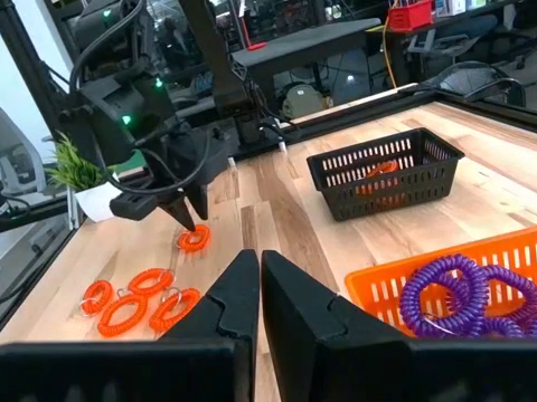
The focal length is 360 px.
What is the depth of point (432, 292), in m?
0.25
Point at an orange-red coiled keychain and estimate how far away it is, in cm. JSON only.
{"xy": [100, 292], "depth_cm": 45.9}
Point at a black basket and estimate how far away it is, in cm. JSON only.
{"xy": [358, 195], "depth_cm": 41.1}
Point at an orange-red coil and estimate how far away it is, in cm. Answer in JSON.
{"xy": [109, 329], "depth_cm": 37.6}
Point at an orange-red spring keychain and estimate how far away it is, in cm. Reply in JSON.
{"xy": [194, 239], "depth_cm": 51.1}
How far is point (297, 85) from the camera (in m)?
2.85
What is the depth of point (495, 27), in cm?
299.3
